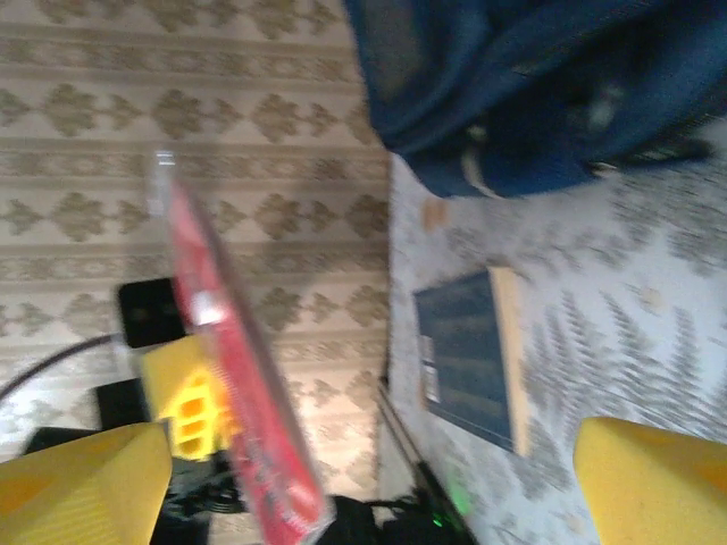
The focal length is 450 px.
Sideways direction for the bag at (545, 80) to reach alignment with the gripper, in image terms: left.
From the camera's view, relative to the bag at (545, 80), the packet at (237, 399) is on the left.
